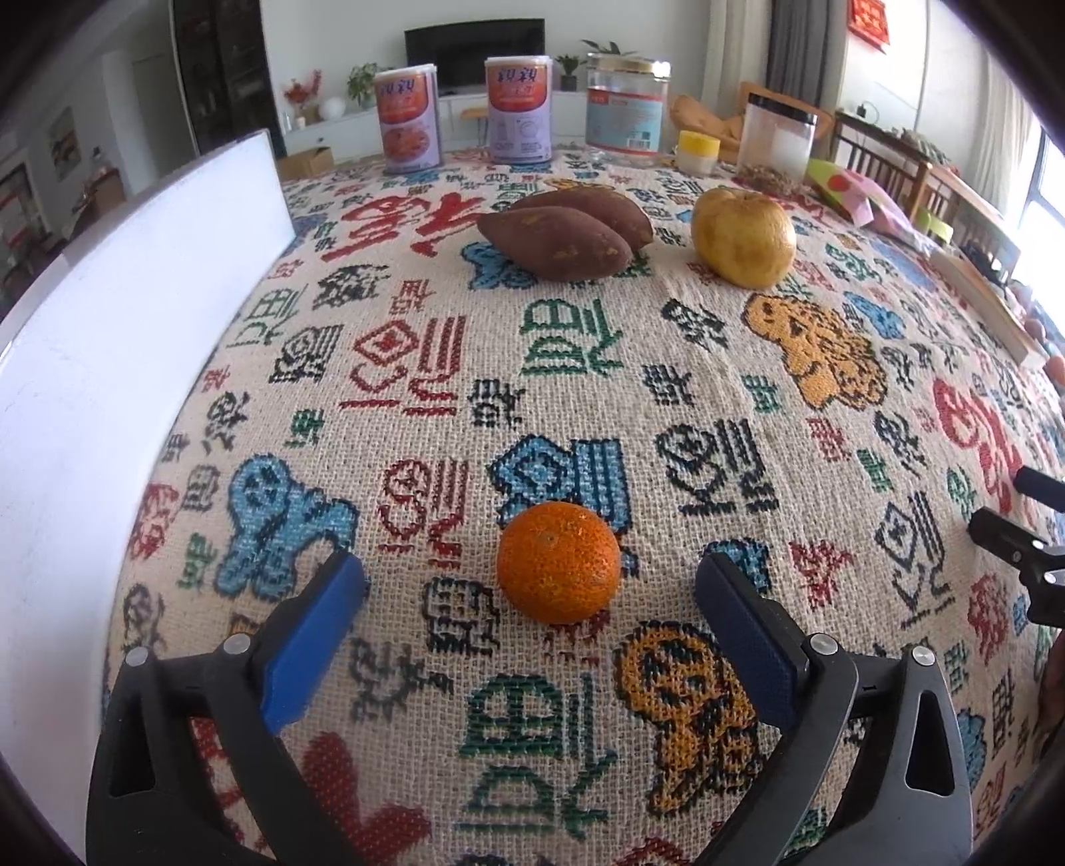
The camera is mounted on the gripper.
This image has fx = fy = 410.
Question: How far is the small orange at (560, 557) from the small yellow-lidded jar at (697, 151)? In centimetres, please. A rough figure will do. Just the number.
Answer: 44

